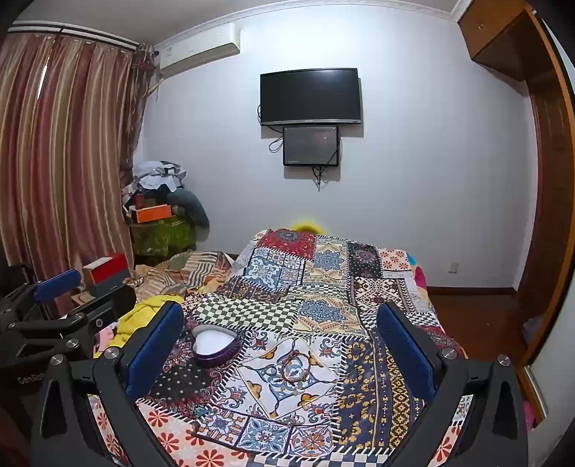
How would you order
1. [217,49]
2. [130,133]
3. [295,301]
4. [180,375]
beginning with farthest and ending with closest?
[130,133], [217,49], [295,301], [180,375]

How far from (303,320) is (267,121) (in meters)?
1.480

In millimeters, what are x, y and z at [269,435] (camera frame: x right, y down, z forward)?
(-21, 286, 230)

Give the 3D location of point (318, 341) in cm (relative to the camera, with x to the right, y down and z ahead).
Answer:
(6.4, 21.5, 42.0)

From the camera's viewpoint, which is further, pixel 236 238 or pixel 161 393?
pixel 236 238

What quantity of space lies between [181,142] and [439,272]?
2.499 meters

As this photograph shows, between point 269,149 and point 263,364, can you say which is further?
point 269,149

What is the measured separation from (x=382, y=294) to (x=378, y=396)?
0.540 m

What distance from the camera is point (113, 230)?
151.9 cm

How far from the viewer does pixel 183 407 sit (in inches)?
9.99

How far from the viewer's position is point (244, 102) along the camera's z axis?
160.5 cm

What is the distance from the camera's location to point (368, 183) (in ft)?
5.073

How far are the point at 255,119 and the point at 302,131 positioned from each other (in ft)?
1.343

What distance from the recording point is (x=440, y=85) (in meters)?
1.180

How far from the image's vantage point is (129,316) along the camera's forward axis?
54.0 cm

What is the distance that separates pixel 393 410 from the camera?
0.693 feet

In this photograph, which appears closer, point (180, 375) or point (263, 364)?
point (180, 375)

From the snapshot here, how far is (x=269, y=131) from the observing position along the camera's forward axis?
162.5 cm

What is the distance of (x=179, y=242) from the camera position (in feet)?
5.682

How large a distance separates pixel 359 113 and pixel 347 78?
0.283 m

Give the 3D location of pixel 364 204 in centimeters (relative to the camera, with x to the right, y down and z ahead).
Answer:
(56.0, -21.4, 159.6)

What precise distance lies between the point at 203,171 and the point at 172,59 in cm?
123.1

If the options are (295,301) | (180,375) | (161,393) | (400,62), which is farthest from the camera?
(400,62)
